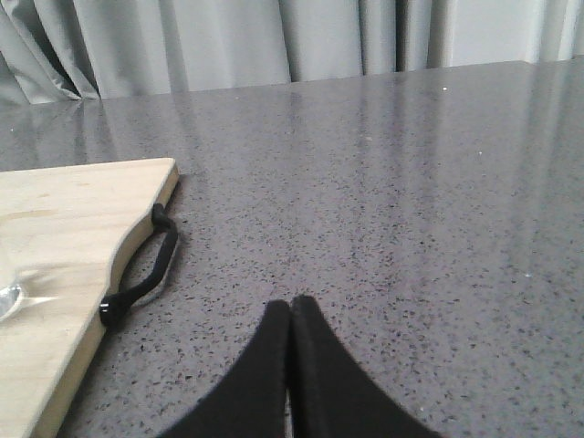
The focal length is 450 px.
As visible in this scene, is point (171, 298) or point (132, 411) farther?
point (171, 298)

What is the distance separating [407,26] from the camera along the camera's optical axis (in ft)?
2.192

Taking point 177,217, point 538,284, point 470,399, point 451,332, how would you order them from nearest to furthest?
point 470,399, point 451,332, point 538,284, point 177,217

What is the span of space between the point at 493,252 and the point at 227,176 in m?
0.222

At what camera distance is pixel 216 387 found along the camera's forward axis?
0.075 metres

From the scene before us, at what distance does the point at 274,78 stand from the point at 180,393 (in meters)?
0.573

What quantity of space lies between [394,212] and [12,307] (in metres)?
0.229

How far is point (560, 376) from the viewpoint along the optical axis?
181 millimetres

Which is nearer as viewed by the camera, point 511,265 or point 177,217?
point 511,265

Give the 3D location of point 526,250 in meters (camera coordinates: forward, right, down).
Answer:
(0.258, 0.132, 0.023)

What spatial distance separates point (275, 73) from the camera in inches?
26.95

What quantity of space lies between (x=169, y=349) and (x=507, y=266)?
18.2 centimetres

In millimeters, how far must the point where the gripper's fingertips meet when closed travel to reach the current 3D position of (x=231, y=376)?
41

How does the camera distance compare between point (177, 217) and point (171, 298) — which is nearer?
point (171, 298)

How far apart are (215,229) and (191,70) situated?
46.6cm

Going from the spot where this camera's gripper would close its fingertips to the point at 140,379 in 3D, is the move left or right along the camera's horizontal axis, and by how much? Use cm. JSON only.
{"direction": "left", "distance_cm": 6.8}

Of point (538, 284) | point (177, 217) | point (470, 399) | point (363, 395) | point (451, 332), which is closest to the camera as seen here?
point (363, 395)

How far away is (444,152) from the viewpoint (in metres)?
0.395

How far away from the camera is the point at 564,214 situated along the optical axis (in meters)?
0.289

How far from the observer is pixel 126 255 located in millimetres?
272

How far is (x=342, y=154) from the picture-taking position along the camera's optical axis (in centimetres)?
41.0

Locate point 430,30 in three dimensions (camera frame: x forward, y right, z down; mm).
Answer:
(675, 202, -269)

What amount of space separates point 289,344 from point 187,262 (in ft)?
0.644

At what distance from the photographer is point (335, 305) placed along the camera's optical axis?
0.752 ft

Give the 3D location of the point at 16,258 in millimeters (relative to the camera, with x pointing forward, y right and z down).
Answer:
(260, -161, 28)

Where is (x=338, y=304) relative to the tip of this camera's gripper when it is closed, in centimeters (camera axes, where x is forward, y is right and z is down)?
(11.2, 2.2, 1.7)

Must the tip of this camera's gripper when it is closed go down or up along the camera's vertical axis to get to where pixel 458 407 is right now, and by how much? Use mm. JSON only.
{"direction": "down", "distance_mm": 44}
